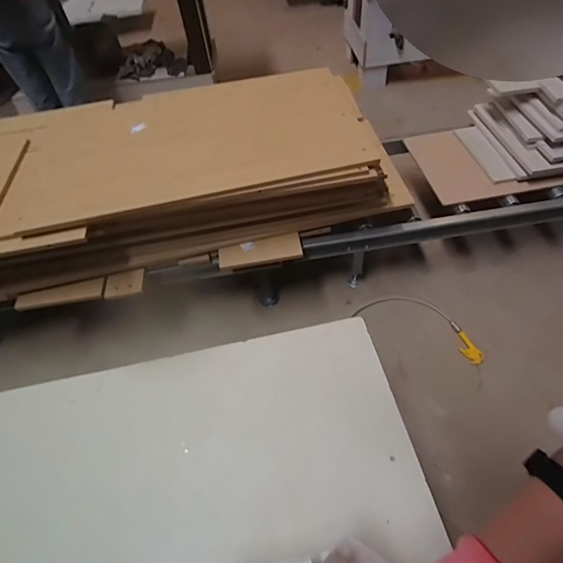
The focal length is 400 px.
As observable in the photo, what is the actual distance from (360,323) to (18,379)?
1.46 metres

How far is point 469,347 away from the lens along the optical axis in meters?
1.49

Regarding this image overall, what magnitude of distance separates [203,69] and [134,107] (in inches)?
46.30

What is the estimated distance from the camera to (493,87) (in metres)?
1.71

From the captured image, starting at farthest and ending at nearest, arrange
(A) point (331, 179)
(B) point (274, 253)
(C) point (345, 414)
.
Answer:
(B) point (274, 253) > (A) point (331, 179) > (C) point (345, 414)

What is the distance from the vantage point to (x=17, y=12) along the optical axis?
1812mm

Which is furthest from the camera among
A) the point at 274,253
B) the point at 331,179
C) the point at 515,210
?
the point at 515,210

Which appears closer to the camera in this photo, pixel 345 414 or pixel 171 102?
pixel 345 414

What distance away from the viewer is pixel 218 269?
1.42 meters

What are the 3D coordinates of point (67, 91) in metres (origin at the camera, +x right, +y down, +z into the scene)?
(-1.203, -1.064, 2.236)

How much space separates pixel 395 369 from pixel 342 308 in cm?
31.7

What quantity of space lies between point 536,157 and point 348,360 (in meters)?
1.41

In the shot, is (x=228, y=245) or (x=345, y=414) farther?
(x=228, y=245)

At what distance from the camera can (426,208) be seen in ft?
6.62

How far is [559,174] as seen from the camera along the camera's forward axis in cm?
158.2

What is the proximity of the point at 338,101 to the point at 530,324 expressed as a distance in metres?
1.12

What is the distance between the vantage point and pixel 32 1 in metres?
1.82

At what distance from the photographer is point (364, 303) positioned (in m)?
1.64

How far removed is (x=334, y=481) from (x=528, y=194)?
4.933 feet

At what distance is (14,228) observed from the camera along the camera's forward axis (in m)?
1.17

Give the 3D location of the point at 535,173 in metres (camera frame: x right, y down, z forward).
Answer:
(1.002, -0.426, 1.575)

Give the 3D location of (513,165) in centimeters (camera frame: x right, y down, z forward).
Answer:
(93.4, -46.6, 160.3)

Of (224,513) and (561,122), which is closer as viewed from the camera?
(224,513)
